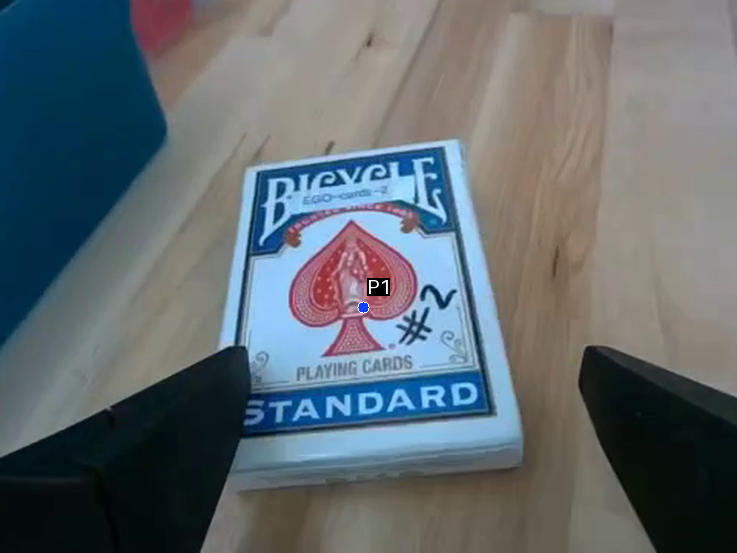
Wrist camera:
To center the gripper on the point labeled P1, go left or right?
Left

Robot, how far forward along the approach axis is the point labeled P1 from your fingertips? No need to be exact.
1 centimeter

